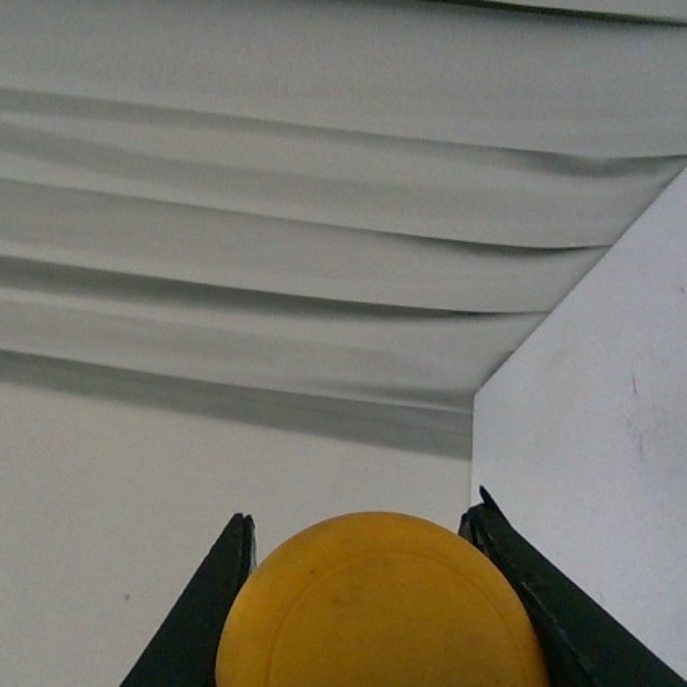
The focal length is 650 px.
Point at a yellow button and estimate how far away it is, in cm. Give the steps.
Pixel: (377, 642)
Opposite edges: (223, 636), (534, 636)
Apparent size = 534 − 223 = 311 px
Actual size ≈ 3.6 cm
Depth = focal length × actual size / apparent size = 650 × 3.6 / 311 = 7.5 cm
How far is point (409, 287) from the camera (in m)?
0.626
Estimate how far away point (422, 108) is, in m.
0.411
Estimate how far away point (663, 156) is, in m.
0.461
